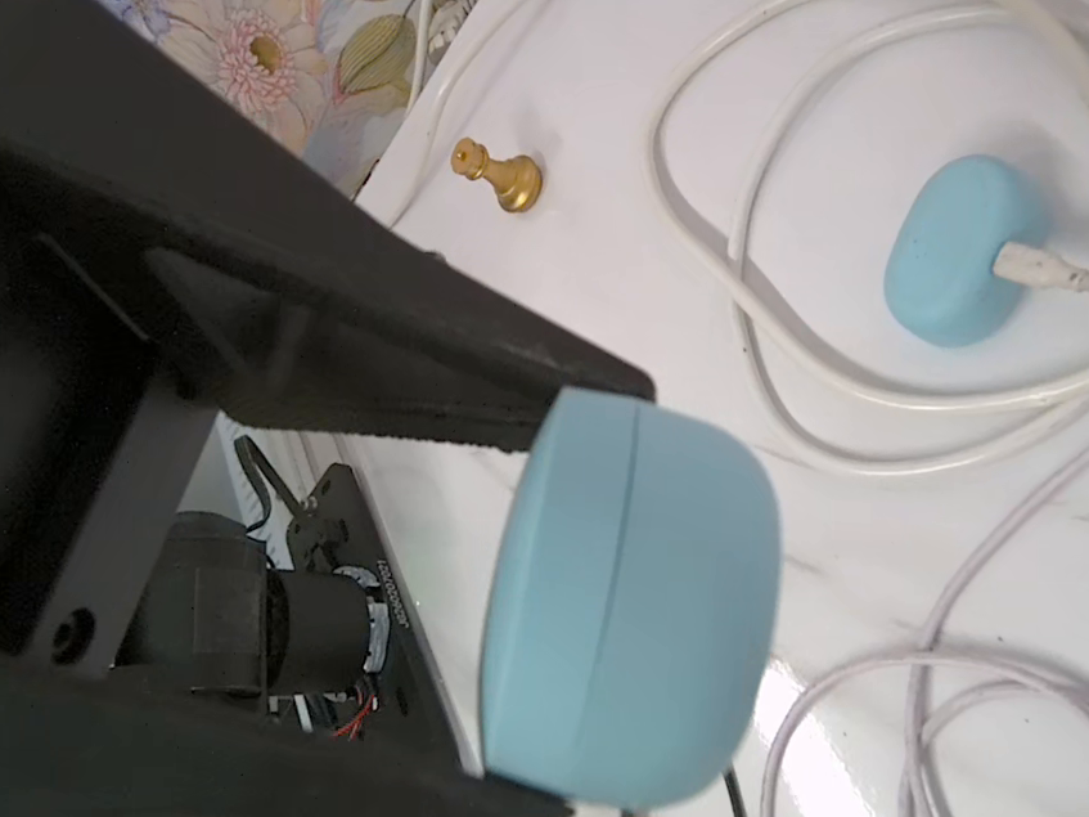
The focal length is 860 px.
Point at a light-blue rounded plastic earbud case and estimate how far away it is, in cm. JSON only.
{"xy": [639, 556], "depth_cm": 7.4}
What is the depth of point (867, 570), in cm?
31.2
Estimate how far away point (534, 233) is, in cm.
46.4
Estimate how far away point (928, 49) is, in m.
0.329
